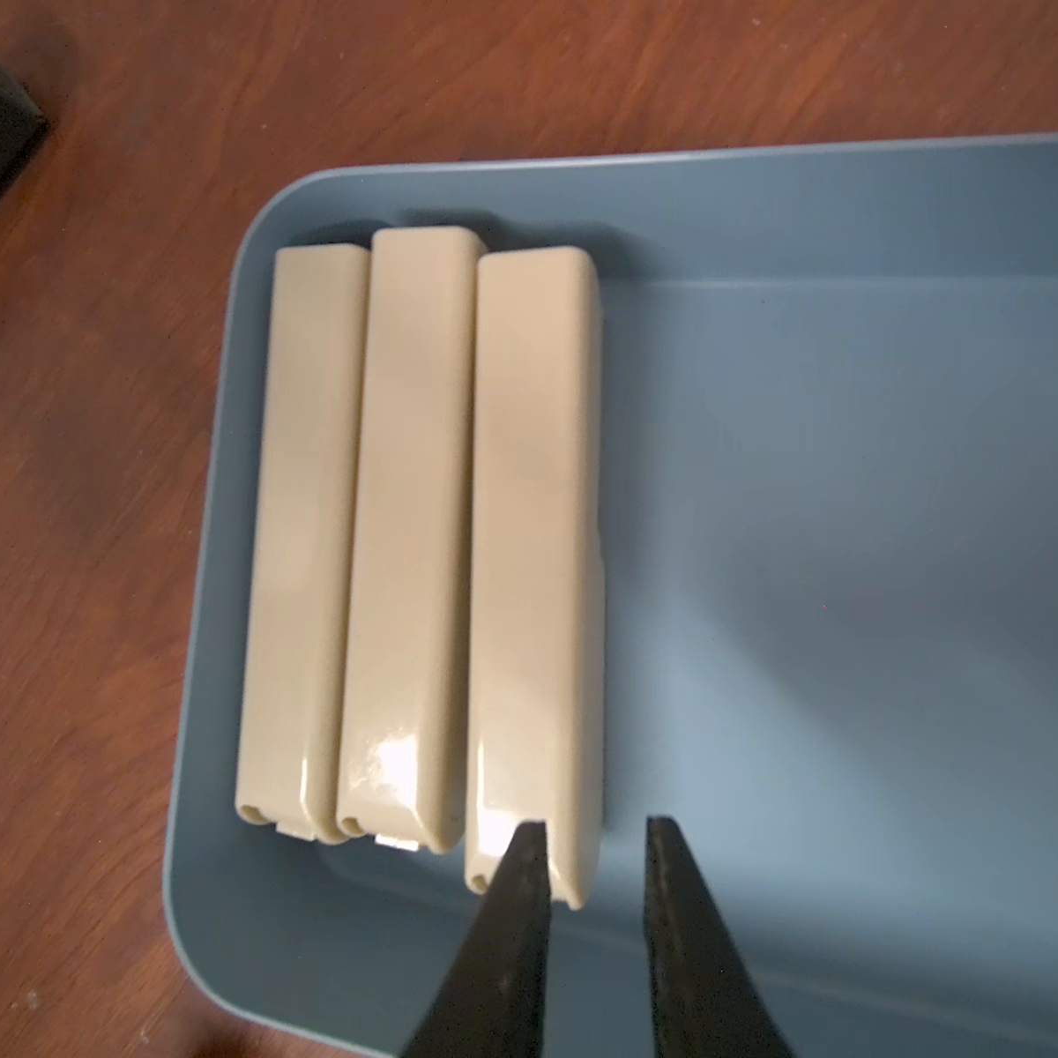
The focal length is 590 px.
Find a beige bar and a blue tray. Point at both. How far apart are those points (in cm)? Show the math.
Beige bar: pixel (315, 361), depth ≈ 14.6 cm
Blue tray: pixel (1038, 450), depth ≈ 14.4 cm
Difference in the image plane ≈ 17.8 cm
Depth difference = 14.6 - 14.4 = 0.2 cm
Total distance = √(difference in the image plane² + depth difference²) = √(17.8² + 0.2²) = 17.8 cm
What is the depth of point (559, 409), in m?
0.14
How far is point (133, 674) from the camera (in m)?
0.20
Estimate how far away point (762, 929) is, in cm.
15.3
